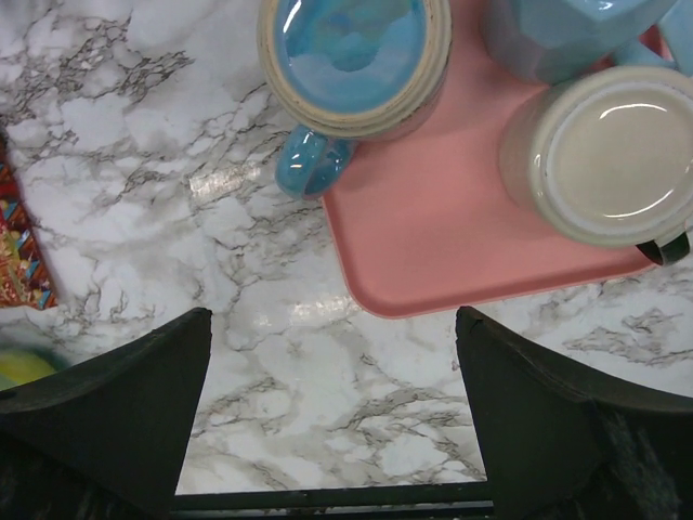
Comparing the cream mug at (612, 157) with the blue mug at (352, 49), the object closer to the gripper's fingertips is the blue mug.
To bring the faceted pale-blue mug at (563, 33) to the horizontal middle of the image, push it to the left.
Moving the pink tray at (433, 244) over to the cream mug at (612, 157) requires a horizontal shift in the frame to the right.
